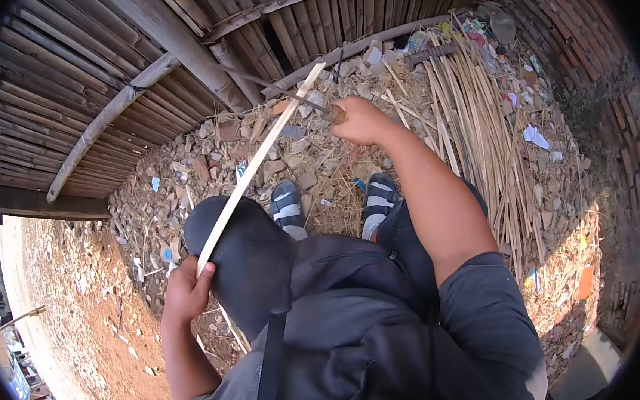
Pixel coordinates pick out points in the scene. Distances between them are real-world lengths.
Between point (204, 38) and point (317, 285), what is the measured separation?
62.6cm

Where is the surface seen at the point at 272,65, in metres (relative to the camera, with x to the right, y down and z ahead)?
(-0.156, -0.454, 0.672)

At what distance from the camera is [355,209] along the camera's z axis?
0.718 meters

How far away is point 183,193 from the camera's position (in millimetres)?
782

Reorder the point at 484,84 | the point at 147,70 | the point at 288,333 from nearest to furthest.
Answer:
the point at 288,333 < the point at 147,70 < the point at 484,84

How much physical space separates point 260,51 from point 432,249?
70.2 centimetres

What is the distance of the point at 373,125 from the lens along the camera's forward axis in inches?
13.81

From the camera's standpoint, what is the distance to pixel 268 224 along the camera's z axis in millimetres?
424

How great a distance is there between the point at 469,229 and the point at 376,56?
76.1cm

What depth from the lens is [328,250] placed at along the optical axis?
0.375 meters

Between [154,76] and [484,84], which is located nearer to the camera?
[154,76]

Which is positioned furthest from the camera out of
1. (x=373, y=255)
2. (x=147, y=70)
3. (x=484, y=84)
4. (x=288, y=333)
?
(x=484, y=84)

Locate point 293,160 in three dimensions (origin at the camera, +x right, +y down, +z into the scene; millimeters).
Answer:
(-90, -134, 769)

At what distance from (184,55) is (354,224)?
2.304 ft

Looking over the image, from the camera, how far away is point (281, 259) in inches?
14.19

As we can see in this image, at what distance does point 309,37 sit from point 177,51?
0.436 meters

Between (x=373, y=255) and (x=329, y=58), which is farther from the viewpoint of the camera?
(x=329, y=58)

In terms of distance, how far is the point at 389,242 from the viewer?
1.369 feet

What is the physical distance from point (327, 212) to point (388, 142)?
413 mm

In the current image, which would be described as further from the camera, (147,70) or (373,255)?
(147,70)

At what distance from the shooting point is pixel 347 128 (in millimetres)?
366

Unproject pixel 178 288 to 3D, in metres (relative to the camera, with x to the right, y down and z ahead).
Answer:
(-0.224, 0.144, 0.297)

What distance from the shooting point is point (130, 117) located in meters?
0.559
